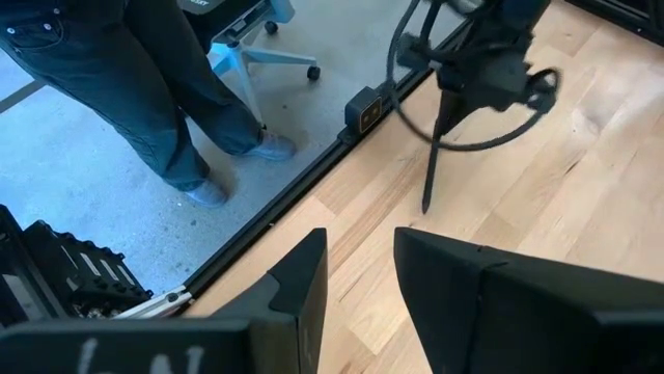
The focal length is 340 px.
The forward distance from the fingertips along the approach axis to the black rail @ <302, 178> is 330 millimeters.
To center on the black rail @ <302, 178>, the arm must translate left.
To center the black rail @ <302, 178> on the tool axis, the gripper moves 50 millimeters left and 95 millimeters down.
